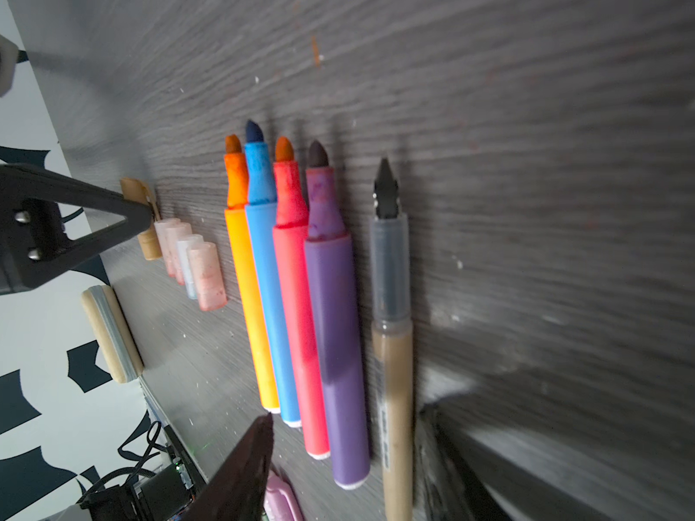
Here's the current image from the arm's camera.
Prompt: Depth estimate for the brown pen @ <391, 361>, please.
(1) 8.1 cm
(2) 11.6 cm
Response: 1

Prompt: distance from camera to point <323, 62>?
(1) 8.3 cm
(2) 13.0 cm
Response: 1

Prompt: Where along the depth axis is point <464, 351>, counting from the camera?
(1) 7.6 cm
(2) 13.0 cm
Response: 1

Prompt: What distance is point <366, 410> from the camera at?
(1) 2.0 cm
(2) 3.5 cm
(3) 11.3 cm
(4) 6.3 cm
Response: 3

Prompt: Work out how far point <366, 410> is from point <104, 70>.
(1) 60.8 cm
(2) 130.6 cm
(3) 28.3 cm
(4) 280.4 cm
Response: 3

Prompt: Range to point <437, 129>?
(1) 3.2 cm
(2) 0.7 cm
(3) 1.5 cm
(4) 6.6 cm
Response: 4

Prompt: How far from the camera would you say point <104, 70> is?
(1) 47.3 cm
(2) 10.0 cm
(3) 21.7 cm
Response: 3

